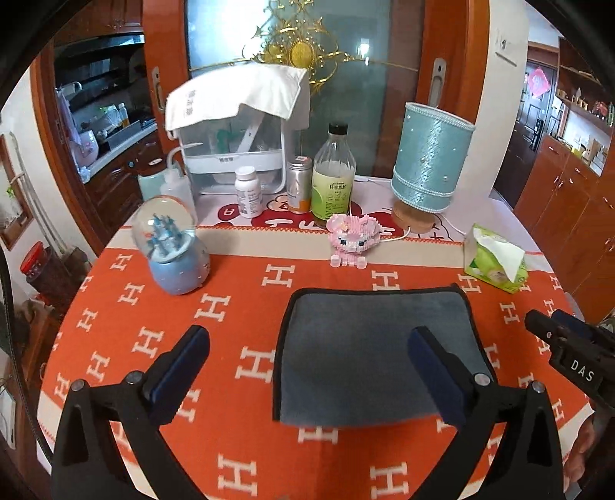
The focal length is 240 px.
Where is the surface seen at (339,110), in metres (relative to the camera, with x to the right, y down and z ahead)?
(0.089, -0.398, 0.533)

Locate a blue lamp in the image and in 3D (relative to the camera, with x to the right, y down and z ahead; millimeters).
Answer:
[430, 165], at (213, -161, 340)

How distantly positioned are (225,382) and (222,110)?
1.462 feet

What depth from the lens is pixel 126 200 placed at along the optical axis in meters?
1.175

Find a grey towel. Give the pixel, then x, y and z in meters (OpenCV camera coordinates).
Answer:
[369, 346], at (0.081, 0.110, 0.283)

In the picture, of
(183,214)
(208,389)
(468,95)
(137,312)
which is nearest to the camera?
(208,389)

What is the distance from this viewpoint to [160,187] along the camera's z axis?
15.53 inches

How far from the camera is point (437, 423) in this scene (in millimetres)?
211

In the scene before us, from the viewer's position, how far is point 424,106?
1.123 ft

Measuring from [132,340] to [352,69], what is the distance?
73.2cm

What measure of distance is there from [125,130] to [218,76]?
133.5 cm

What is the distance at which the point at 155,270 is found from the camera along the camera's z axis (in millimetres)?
305

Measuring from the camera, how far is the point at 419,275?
378mm

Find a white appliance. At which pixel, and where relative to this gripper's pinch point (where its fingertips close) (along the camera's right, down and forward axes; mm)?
(238, 135), offset (-145, -303, 310)

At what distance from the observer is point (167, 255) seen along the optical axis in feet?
0.985

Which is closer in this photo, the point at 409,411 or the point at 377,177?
the point at 409,411

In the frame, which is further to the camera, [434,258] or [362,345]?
[434,258]

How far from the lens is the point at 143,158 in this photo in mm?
1274

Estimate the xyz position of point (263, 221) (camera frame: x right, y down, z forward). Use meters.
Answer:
(-0.086, -0.080, 0.472)

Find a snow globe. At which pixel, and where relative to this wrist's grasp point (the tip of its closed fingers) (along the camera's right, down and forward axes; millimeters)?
(172, 250), offset (-192, -49, 173)

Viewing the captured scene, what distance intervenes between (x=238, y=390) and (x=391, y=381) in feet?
0.616
